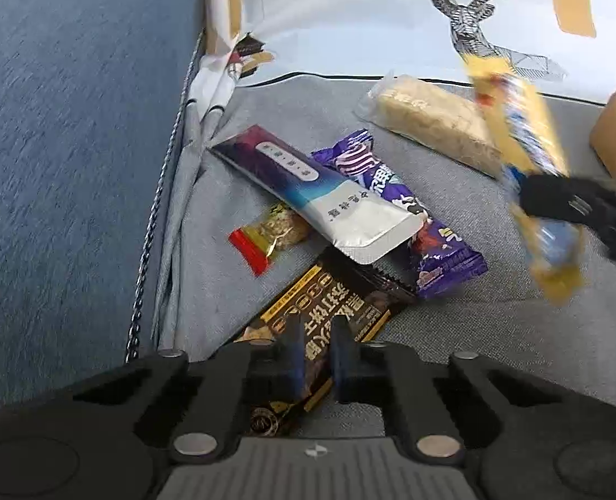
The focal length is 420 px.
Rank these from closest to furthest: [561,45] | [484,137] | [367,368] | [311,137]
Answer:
[367,368] < [484,137] < [311,137] < [561,45]

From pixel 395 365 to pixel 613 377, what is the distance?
0.172 metres

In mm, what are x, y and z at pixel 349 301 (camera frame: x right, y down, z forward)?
(19, 23, 186)

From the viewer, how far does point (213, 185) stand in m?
0.255

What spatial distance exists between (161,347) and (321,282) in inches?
3.18

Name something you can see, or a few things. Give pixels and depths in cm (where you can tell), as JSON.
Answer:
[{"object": "small red-ended candy", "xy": [270, 237], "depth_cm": 21.7}, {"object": "dark brown cracker bar", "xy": [331, 304]}, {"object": "purple candy bar", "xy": [448, 253], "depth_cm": 19.8}]

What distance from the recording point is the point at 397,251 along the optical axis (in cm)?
21.2

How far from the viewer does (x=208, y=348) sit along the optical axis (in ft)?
0.613

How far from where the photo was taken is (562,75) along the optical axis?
1.125 ft

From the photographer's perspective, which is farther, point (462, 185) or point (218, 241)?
point (462, 185)

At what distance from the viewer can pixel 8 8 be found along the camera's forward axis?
0.340 ft

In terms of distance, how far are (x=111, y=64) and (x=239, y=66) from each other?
0.204 meters

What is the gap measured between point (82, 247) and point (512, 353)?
0.638ft

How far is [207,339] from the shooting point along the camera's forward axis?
0.190 metres

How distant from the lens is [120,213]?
0.505 ft

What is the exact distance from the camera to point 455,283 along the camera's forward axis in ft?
0.636

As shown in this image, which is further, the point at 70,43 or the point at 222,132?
the point at 222,132

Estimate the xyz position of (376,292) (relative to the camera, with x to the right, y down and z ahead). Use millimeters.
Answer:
(32, 20, 194)
